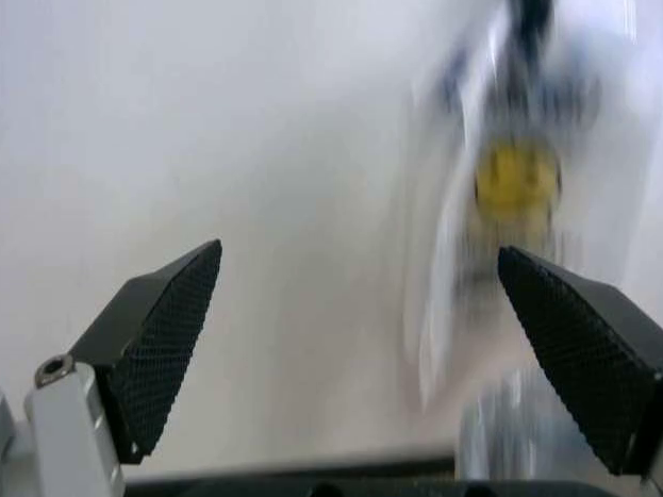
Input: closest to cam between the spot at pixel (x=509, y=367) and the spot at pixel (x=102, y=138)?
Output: spot at pixel (x=102, y=138)
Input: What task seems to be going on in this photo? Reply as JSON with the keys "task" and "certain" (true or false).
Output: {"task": "A gripper with open fingers is moving near a blurry, clear-and-white item, perhaps to pick it up or just after letting it go", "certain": false}
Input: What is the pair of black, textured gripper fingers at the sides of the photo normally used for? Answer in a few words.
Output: Gripping and holding objects
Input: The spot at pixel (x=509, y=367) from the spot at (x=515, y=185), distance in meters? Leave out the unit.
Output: 0.224
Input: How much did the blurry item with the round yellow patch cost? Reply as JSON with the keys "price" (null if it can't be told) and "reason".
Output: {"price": null, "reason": "The photo doesn't show what the item cost."}
